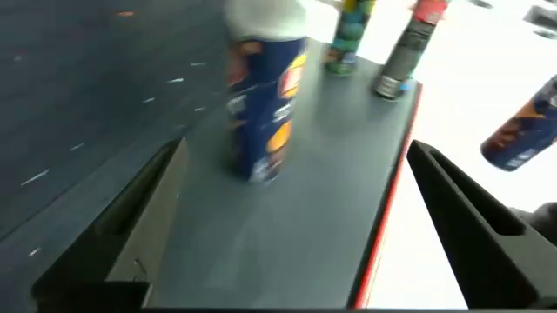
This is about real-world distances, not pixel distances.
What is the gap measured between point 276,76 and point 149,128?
184 mm

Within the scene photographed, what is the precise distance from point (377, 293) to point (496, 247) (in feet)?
0.870

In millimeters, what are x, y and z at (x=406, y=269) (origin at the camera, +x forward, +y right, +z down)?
(337, 152, 125)

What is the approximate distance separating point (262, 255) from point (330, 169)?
156 millimetres

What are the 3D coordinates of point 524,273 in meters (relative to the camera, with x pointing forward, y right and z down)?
(0.069, 0.060, 0.027)

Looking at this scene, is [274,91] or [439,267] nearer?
[274,91]

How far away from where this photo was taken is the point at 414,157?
125mm

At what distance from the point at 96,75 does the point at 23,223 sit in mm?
146

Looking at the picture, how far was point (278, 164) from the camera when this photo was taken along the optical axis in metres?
0.359

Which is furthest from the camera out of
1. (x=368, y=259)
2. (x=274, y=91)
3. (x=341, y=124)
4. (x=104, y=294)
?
(x=341, y=124)

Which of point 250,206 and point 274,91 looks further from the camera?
point 250,206

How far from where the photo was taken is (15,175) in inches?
8.95

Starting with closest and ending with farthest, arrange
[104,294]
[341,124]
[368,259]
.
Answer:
1. [104,294]
2. [368,259]
3. [341,124]

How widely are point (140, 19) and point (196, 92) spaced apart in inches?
5.43

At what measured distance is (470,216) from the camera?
0.088 meters

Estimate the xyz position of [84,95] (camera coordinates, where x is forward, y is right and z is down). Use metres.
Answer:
(0.253, -0.173, -0.061)

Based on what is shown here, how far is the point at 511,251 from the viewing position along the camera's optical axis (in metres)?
0.075

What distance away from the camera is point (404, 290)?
0.321m

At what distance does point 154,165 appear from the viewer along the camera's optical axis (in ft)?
0.341

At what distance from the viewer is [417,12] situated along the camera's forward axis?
0.419 meters

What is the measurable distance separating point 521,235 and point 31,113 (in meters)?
0.300

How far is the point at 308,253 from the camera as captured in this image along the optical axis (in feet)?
1.045

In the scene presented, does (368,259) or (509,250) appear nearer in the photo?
(509,250)
